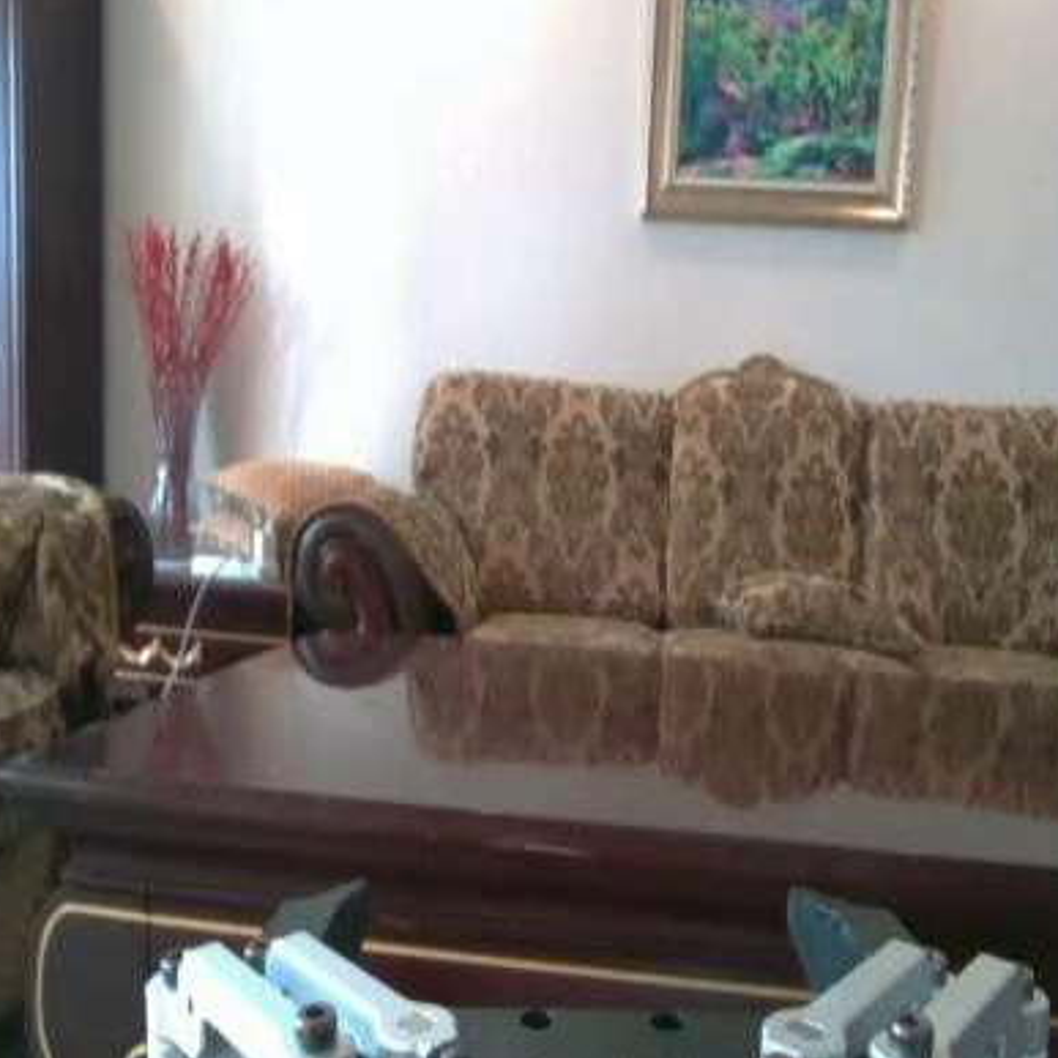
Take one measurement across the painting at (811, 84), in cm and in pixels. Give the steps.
Real size: about 76.9 cm
Edges: (656, 78), (913, 89)
Size in the image = sqrt((913 - 656)^2 + (89 - 78)^2) = 257 px
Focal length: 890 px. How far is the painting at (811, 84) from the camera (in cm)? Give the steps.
Distance = focal length * real size / size in the image = 890 * 76.9 / 257 = 266.3 cm
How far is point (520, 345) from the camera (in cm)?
283.8
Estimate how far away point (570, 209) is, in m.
2.795
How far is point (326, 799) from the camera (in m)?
0.763
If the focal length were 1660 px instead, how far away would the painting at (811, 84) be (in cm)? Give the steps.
Distance = focal length * real size / size in the image = 1660 * 76.9 / 257 = 496.7 cm
